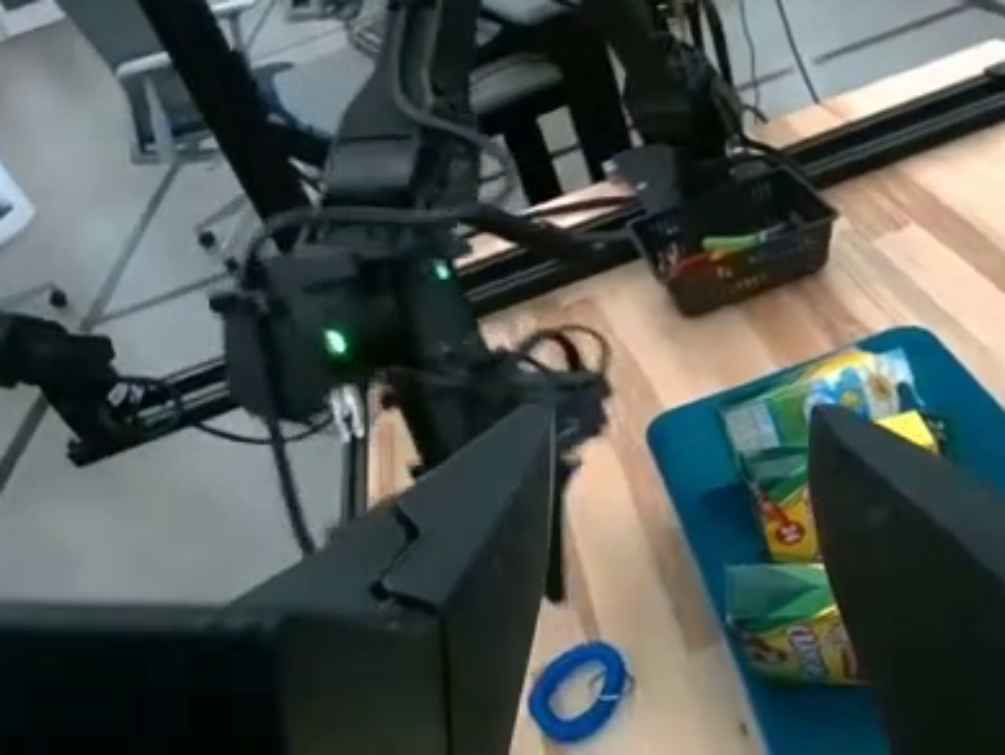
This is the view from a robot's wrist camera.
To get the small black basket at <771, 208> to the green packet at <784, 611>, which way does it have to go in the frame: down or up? down
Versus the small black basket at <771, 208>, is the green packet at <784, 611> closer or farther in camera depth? closer
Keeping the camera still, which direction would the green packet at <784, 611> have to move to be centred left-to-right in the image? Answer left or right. left
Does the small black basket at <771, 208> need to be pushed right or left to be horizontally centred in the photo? left
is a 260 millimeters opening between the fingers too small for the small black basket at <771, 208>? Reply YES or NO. NO
